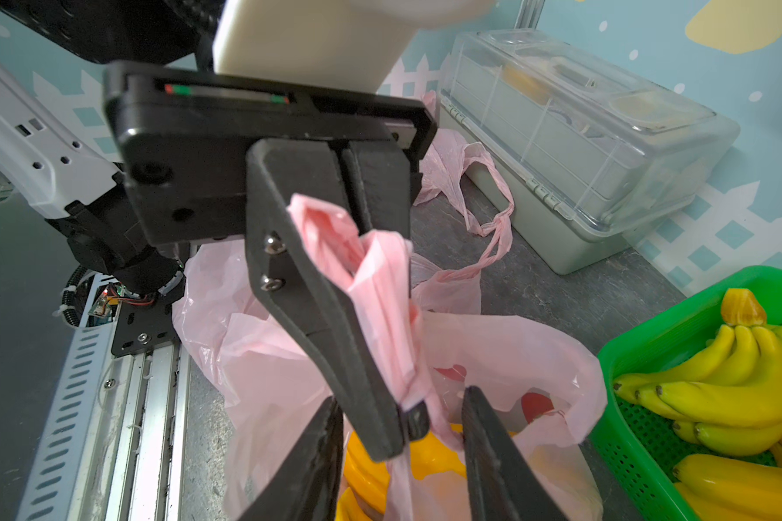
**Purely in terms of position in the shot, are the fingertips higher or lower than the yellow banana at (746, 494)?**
higher

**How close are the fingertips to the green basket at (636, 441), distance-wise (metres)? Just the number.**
0.265

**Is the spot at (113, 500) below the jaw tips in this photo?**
yes

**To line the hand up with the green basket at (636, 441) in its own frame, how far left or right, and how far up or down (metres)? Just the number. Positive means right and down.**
0.197, 0.153

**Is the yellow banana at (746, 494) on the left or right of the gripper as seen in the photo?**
right

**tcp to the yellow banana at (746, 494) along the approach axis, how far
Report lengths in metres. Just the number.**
0.068

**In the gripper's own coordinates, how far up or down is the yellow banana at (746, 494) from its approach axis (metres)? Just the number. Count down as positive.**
0.176

